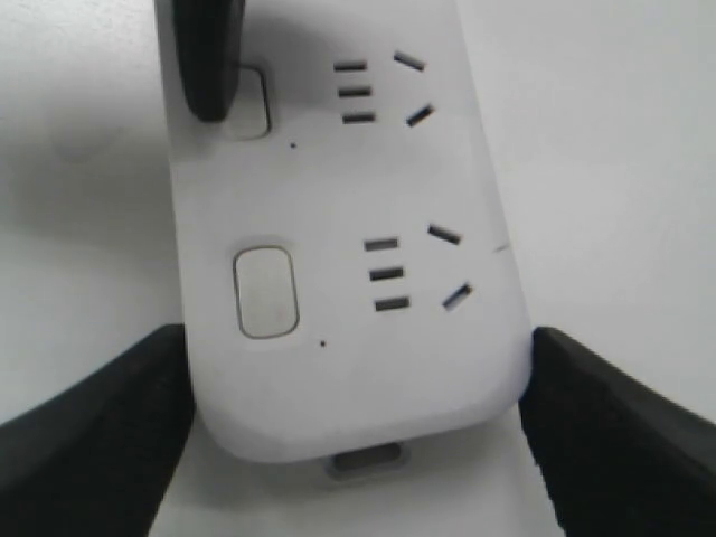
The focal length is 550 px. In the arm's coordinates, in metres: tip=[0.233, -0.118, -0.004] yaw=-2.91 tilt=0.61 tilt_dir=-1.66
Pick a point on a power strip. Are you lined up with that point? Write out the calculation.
Power strip: pixel (356, 313)
Spot straight below the gripper: (363, 390)
Error right in the picture ≈ -0.007 m
Error up in the picture ≈ 0.014 m
Picture right, in the arm's axes = (cos(yaw), sin(yaw)) = (cos(-2.91), sin(-2.91)) = (-0.973, -0.230)
Picture up, in the arm's axes = (-sin(yaw), cos(yaw)) = (0.230, -0.973)
Move = error right · picture right + error up · picture up = -0.007 · (-0.973, -0.230) + 0.014 · (0.230, -0.973) = (0.010, -0.012) m
Target = tip + move = (0.233, -0.118) + (0.010, -0.012) = (0.243, -0.130) m
Length of the move = √(0.010² + (-0.012)²) = 0.016 m
Lined up (within 0.02 m)? 0.016 < 0.02, so yes
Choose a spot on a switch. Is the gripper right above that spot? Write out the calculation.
Switch: pixel (262, 269)
Spot straight below the gripper: (363, 390)
Error right in the picture ≈ -0.024 m
Error up in the picture ≈ 0.022 m
Picture right, in the arm's axes = (cos(yaw), sin(yaw)) = (cos(-2.91), sin(-2.91)) = (-0.973, -0.230)
Picture up, in the arm's axes = (-sin(yaw), cos(yaw)) = (0.230, -0.973)
Move = error right · picture right + error up · picture up = -0.024 · (-0.973, -0.230) + 0.022 · (0.230, -0.973) = (0.028, -0.016) m
Target = tip + move = (0.233, -0.118) + (0.028, -0.016) = (0.261, -0.134) m
Length of the move = √(0.028² + (-0.016)²) = 0.032 m
Lined up (within 0.02 m)? 0.032 ≥ 0.02, so no
